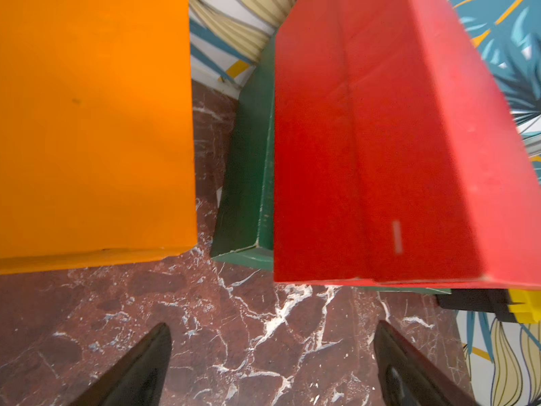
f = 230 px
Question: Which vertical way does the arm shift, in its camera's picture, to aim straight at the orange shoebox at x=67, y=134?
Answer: Up.

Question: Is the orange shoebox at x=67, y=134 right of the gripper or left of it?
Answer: Left.

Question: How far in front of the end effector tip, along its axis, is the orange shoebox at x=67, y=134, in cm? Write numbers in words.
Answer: Seven centimetres.

